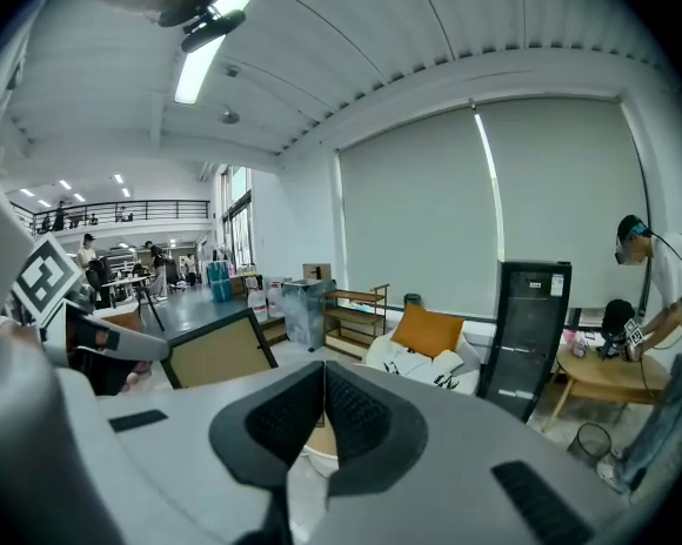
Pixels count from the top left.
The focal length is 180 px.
> how much further is the spot at pixel [176, 179] than the spot at pixel [187, 357] from the cam
Answer in meters.
Something like 4.44 metres.
> From the camera, how far is the spot at pixel [370, 261] (meters)?
Roughly 2.08 metres from the viewpoint.
> nearer the camera? the spot at pixel [360, 290] or the spot at pixel [392, 220]
The spot at pixel [392, 220] is nearer the lens.
> What's the depth of the spot at pixel [420, 343] in this frame (meters)?
Looks like 1.33 metres.
> what's the real distance the spot at pixel [370, 261] to the spot at pixel [494, 328]
Answer in meters.
Best guess: 1.45 metres.
> For the log: distance between the spot at pixel [360, 290] and the spot at pixel [176, 179] (meters)?
Roughly 7.65 metres.
